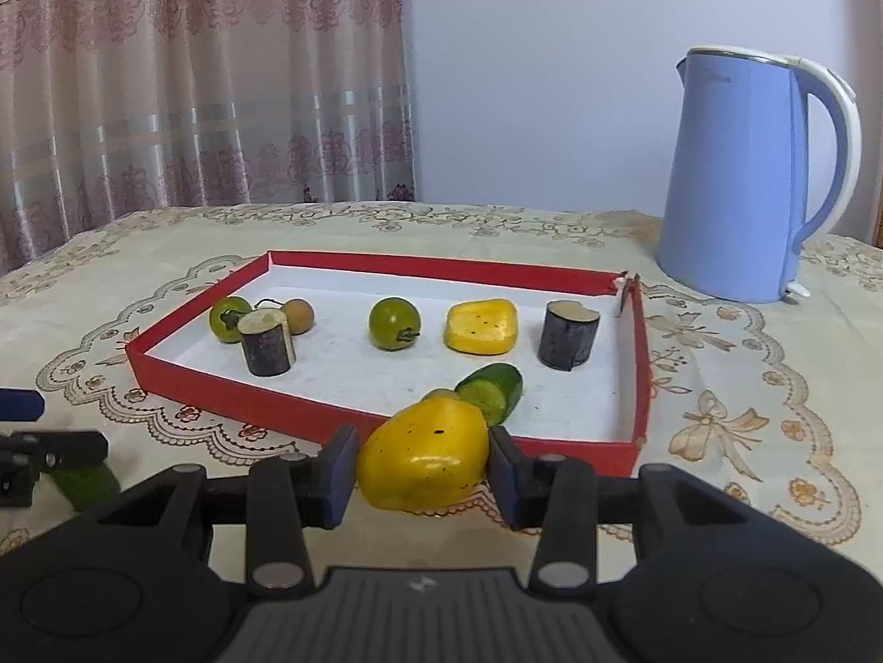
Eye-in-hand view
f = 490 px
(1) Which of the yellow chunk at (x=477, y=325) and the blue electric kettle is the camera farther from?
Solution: The blue electric kettle.
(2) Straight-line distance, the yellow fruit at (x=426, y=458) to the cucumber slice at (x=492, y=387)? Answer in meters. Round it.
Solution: 0.13 m.
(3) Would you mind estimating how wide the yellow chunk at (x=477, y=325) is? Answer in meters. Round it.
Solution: 0.05 m.
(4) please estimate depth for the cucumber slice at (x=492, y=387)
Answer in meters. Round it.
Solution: 0.24 m.
